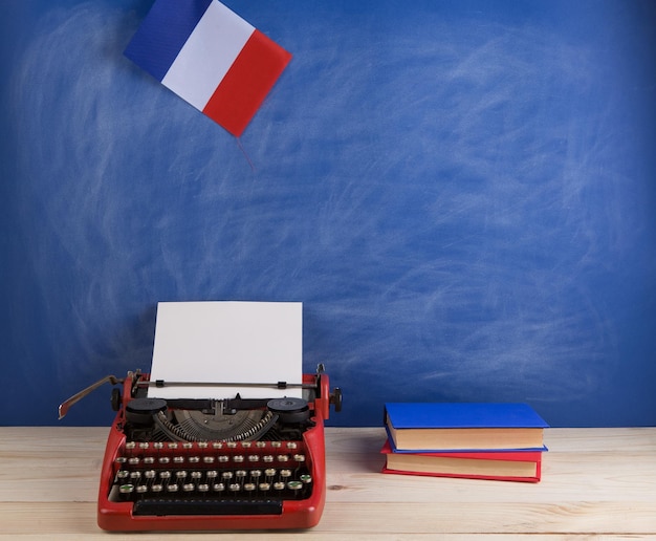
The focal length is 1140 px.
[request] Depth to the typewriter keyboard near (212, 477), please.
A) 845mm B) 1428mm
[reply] B
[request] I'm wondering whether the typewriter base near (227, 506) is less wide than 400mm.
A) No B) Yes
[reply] B
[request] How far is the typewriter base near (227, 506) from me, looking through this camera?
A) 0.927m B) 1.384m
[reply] B
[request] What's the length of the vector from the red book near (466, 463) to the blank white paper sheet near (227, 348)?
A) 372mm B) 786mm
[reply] A
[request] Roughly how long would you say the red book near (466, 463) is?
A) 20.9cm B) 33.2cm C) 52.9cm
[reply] A
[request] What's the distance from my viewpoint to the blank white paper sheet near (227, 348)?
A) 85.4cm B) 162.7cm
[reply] B
